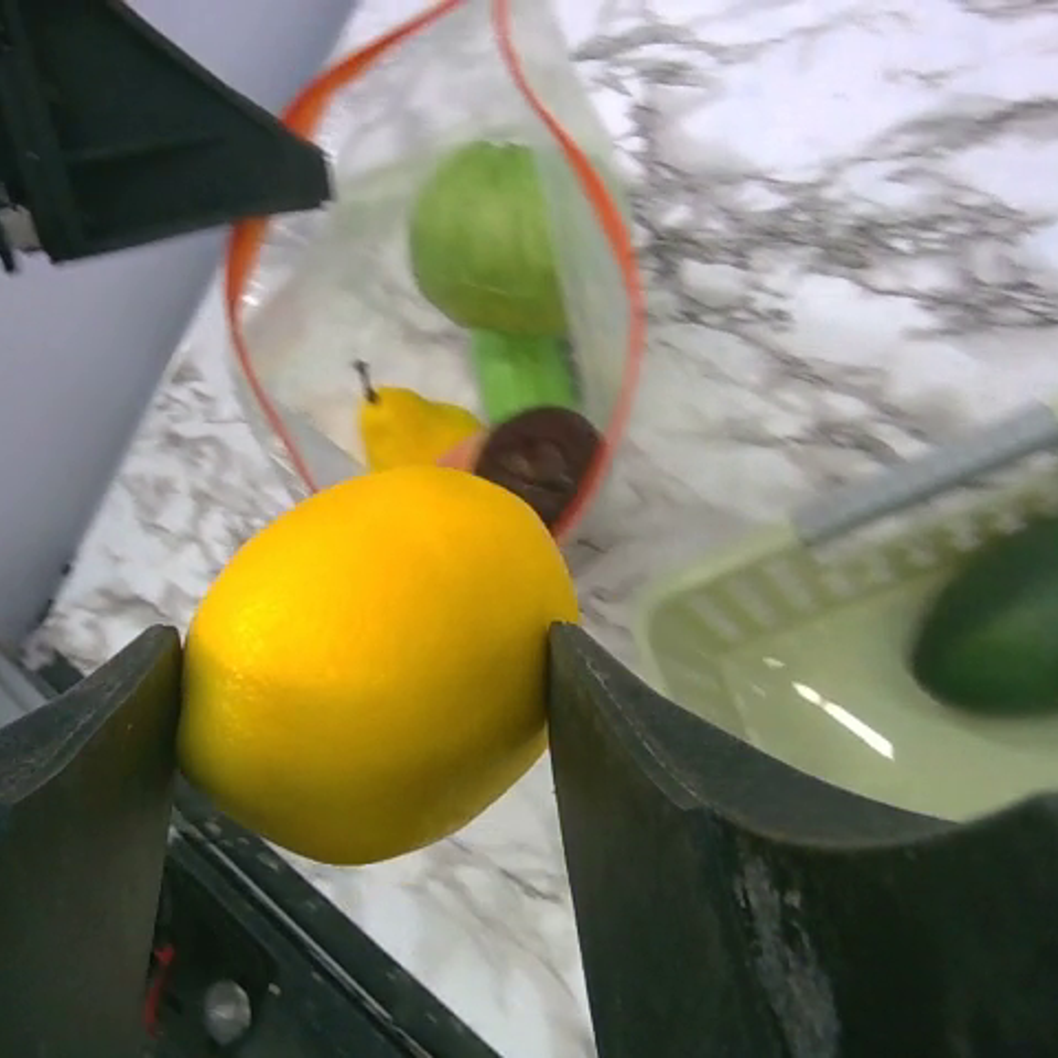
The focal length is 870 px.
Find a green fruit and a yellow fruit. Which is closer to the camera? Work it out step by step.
Green fruit: at (1010, 644), depth ≈ 26.6 cm
Yellow fruit: at (369, 640), depth ≈ 12.4 cm
Comparison: 12.4 < 26.6
Answer: yellow fruit
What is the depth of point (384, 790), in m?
0.12
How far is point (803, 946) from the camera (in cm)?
5.7
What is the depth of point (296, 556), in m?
0.13
